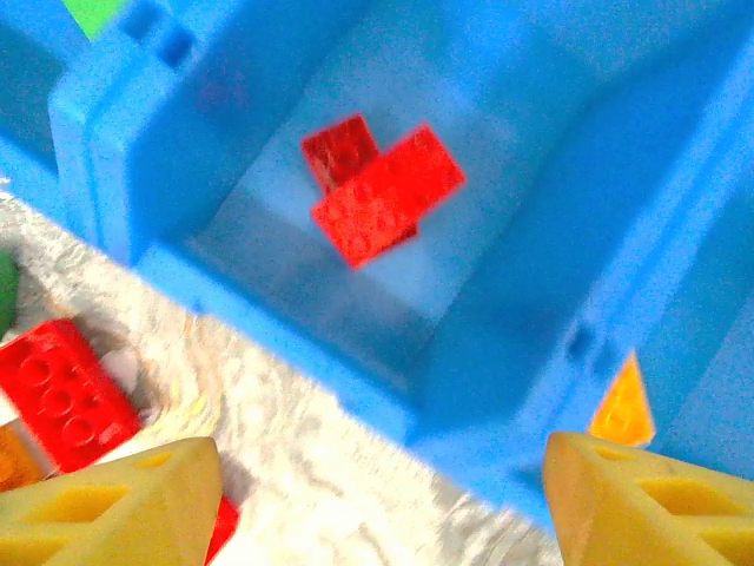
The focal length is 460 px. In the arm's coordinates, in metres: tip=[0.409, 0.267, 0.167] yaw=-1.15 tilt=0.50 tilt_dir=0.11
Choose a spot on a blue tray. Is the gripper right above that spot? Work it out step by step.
Blue tray: pixel (593, 118)
Going straight down, the gripper lands at: (343, 380)
Gap right in the image ≈ 0.132 m
Gap up in the image ≈ 0.124 m
Image right, in the arm's axes = (cos(yaw), sin(yaw)) = (cos(-1.15), sin(-1.15)) = (0.408, -0.913)
Image up, in the arm's axes = (-sin(yaw), cos(yaw)) = (0.913, 0.408)
Move = gap right * image right + gap up * image up = 0.132 * (0.408, -0.913) + 0.124 * (0.913, 0.408) = (0.167, -0.070) m
Target = tip + move = (0.409, 0.267) + (0.167, -0.070) = (0.576, 0.197) m
Length of the move = sqrt(0.167^2 + (-0.070)^2) = 0.181 m
Lined up (within 0.02 m)? 0.181 >= 0.02, so no
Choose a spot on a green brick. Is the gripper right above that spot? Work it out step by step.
Green brick: pixel (8, 274)
Going straight down, the gripper lands at: (343, 380)
Gap right in the image ≈ -0.148 m
Gap up in the image ≈ 0.046 m
Image right, in the arm's axes = (cos(yaw), sin(yaw)) = (cos(-1.15), sin(-1.15)) = (0.408, -0.913)
Image up, in the arm's axes = (-sin(yaw), cos(yaw)) = (0.913, 0.408)
Move = gap right * image right + gap up * image up = -0.148 * (0.408, -0.913) + 0.046 * (0.913, 0.408) = (-0.018, 0.154) m
Target = tip + move = (0.409, 0.267) + (-0.018, 0.154) = (0.391, 0.421) m
Length of the move = sqrt((-0.018)^2 + 0.154^2) = 0.155 m
Lined up (within 0.02 m)? 0.155 >= 0.02, so no
